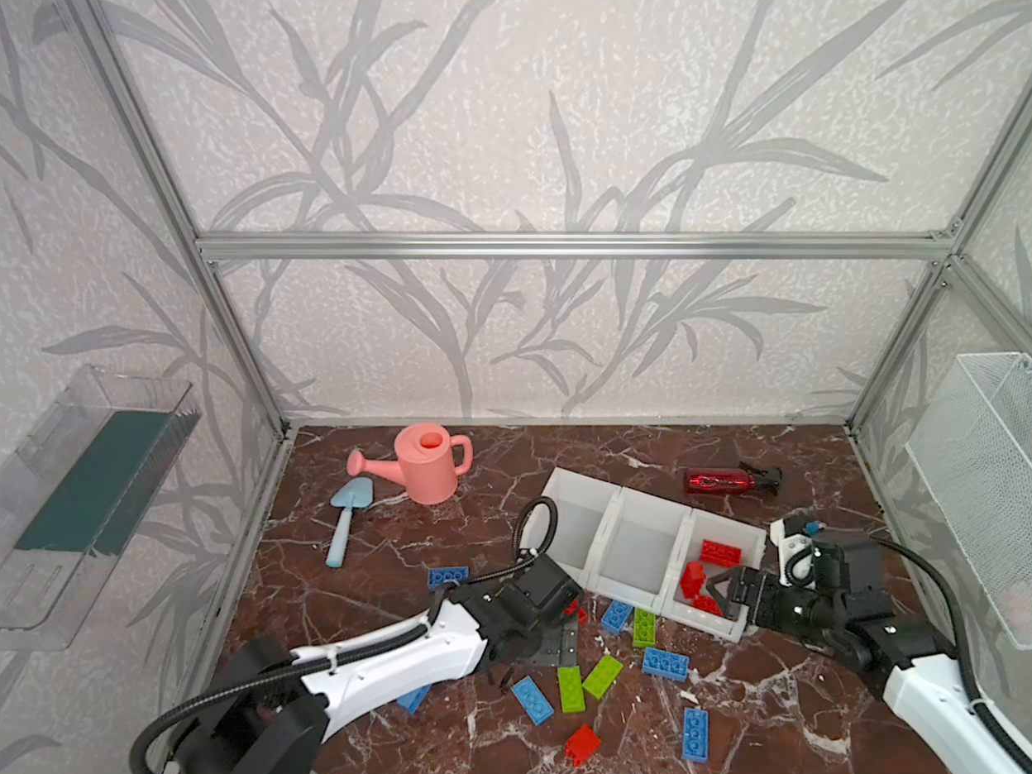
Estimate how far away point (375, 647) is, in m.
0.51
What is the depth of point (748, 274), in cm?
103.3
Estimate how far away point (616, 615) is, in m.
0.94
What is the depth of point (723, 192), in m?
0.93
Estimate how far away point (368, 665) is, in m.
0.49
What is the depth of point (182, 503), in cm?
96.8
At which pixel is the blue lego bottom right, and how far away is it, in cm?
(696, 724), 83.6 cm
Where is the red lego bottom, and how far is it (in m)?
(584, 741), 0.814 m
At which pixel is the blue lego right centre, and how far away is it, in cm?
(655, 661), 89.8 cm
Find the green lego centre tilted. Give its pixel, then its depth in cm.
(600, 676), 89.3 cm
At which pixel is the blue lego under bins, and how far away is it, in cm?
(614, 617), 94.2 cm
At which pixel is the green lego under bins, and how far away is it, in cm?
(644, 619), 93.9 cm
